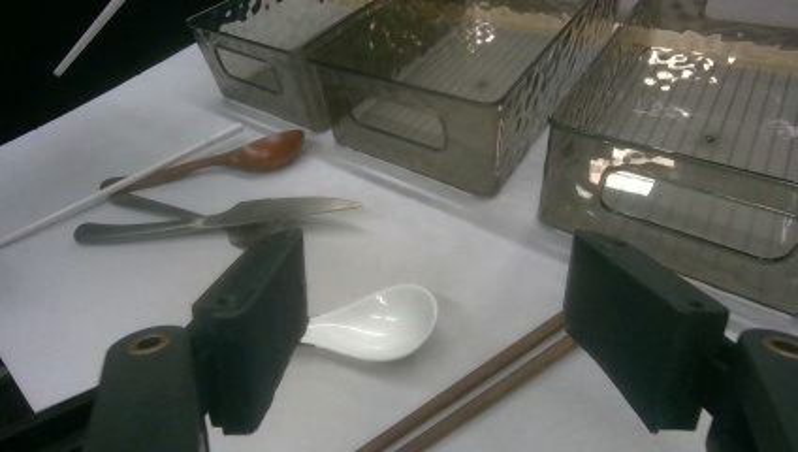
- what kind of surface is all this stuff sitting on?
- It's on a flat white tabletop or sheet, with a dark area beyond its edge.
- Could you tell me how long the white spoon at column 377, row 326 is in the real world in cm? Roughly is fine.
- ~7 cm
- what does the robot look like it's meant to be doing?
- Probably picking up utensils and sorting them into the containers.
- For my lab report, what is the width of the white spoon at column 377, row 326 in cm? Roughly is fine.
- ~4 cm
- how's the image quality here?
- a bit dim, grainy and soft, with bright glare spots
